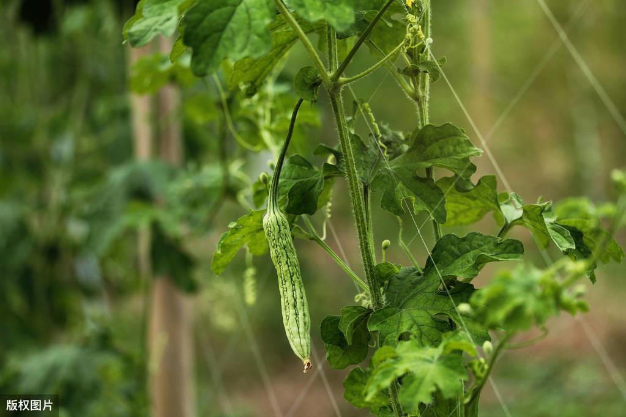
the bitter gourd @ column 287, row 264 observed depth	103.8 centimetres
longest side of the bitter gourd @ column 287, row 264	26.2 centimetres
Euclidean distance the bitter gourd @ column 287, row 264 to the green leaf @ column 421, row 309	13.6 centimetres
the lobed leaf @ column 470, row 254 depth	103.4 centimetres
